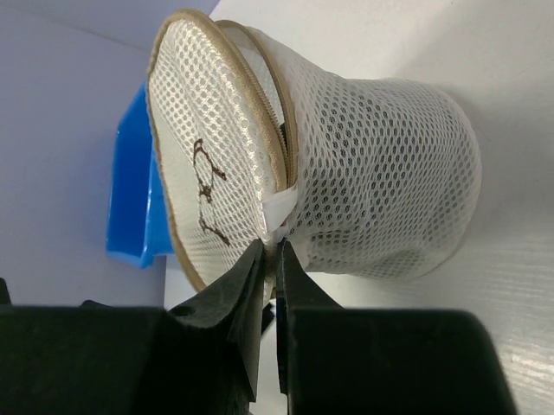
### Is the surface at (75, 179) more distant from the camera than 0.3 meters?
Yes.

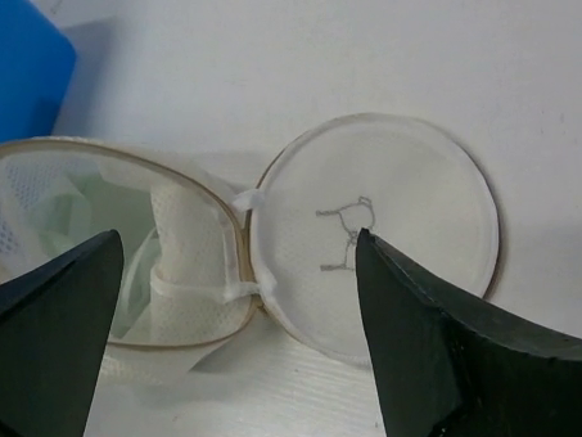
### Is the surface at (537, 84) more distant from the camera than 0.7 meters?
No.

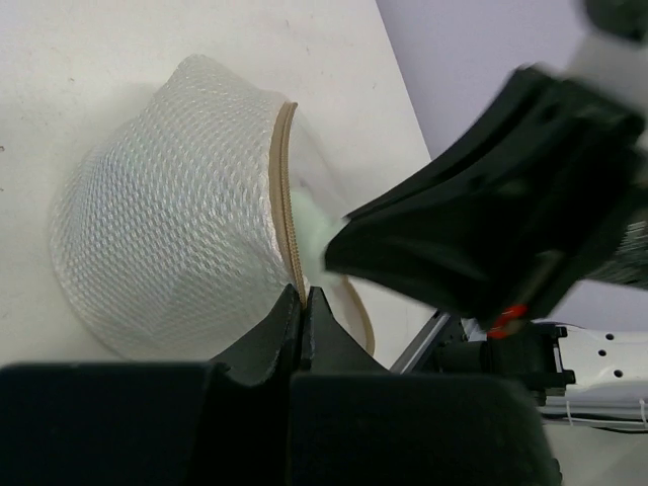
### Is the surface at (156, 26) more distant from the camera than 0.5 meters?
No.

